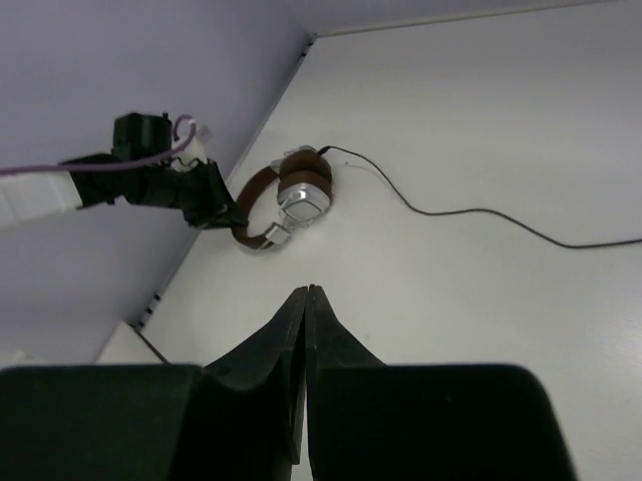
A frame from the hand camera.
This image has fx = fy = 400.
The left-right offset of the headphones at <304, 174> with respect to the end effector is nineteen millimetres left.
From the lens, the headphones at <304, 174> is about five hundred sixty-eight millimetres away.
